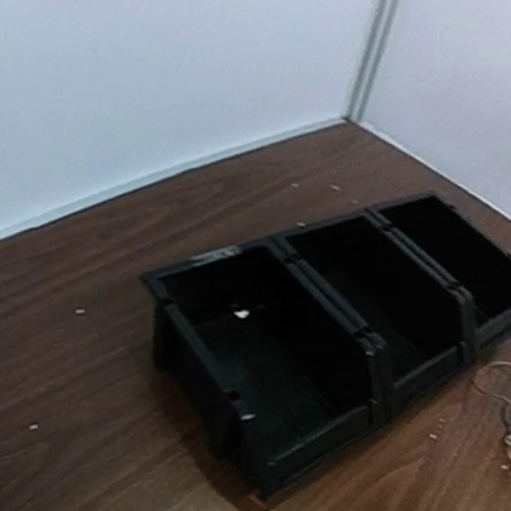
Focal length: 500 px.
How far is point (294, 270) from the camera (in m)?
0.40
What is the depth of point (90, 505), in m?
0.32
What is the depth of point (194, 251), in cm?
52.3
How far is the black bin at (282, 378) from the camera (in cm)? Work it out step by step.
True size: about 17.7 cm
Opposite edges: (206, 255), (332, 450)
Size in the image = sqrt((332 - 206)^2 + (450 - 255)^2) = 232 px
Distance from the camera = focal length * true size / size in the image = 500 * 17.7 / 232 = 38.1 cm
